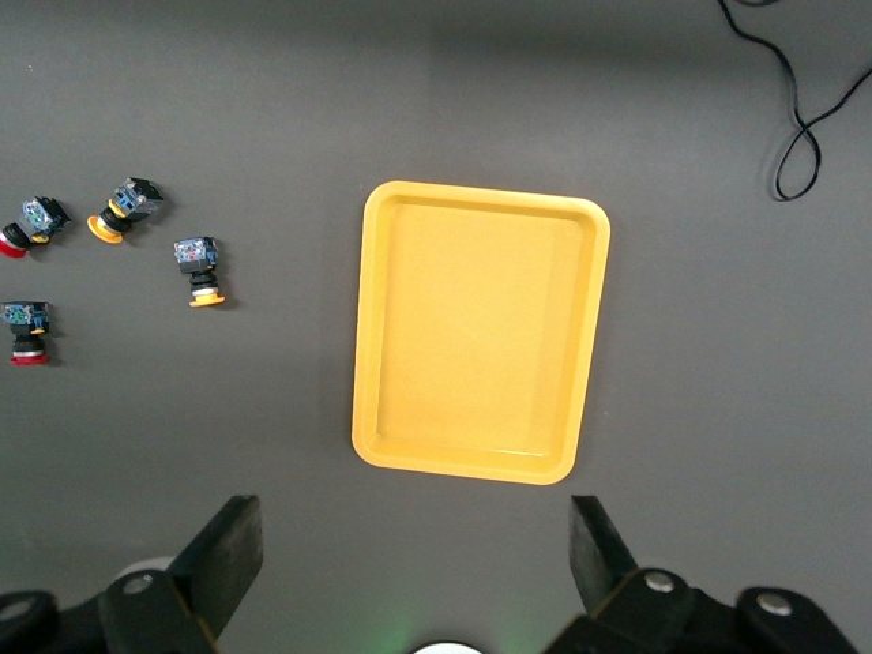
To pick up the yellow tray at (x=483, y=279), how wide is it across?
27 centimetres
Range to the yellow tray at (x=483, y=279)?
61 centimetres
